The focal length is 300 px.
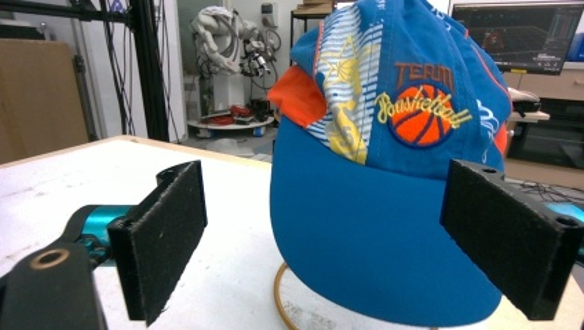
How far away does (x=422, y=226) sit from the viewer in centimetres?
15.7

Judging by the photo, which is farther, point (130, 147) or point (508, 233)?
point (130, 147)

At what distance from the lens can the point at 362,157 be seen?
16.2 cm

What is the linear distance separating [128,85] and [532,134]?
2.66 m

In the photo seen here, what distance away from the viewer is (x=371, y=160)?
161 mm

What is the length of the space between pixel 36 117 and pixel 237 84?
6.274 ft

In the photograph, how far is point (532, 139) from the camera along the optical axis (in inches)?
86.61

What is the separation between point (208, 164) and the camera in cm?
62.1

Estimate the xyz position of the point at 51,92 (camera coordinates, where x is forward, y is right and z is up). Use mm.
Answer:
(1719, -1390, 416)

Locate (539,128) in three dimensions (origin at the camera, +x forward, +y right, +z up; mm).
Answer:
(2163, 1801, 262)

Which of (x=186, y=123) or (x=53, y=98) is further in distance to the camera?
(x=186, y=123)

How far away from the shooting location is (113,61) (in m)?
1.29

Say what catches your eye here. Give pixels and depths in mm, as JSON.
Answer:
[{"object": "cap", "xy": [393, 172], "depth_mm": 160}]

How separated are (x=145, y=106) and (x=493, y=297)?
1.66 meters

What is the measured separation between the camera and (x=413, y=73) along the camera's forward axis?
0.15m

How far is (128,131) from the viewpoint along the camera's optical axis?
1394 millimetres

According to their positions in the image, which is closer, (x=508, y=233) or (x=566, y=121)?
(x=508, y=233)
